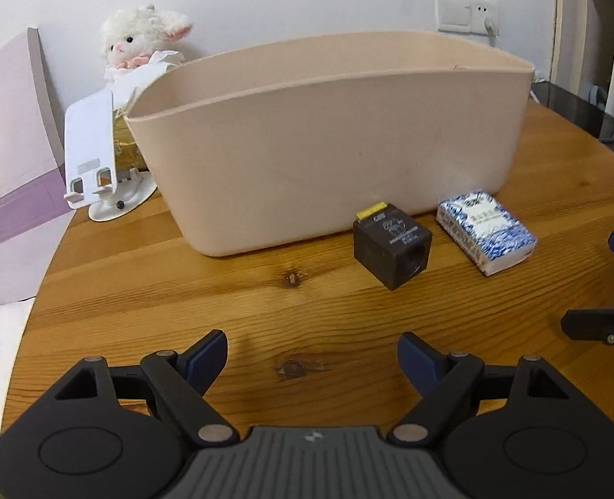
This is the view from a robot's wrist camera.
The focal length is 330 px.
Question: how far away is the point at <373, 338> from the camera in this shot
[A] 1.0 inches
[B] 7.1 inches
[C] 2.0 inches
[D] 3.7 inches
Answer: B

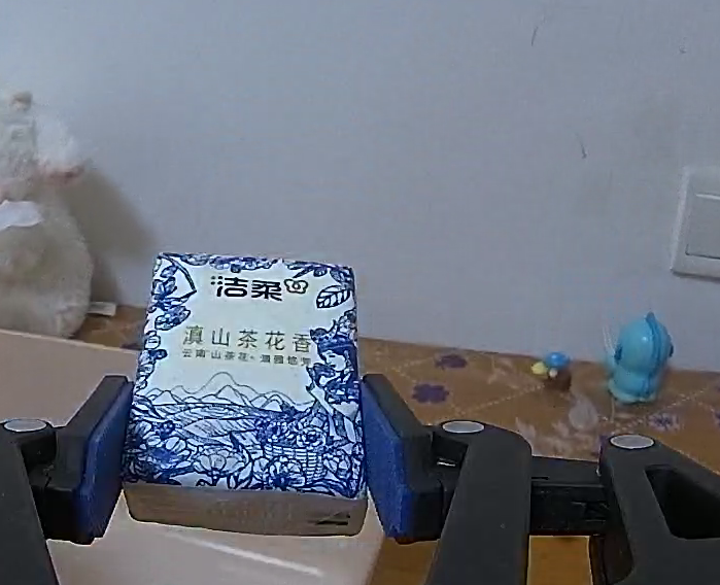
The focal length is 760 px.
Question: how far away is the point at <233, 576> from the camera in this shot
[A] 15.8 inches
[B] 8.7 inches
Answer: A

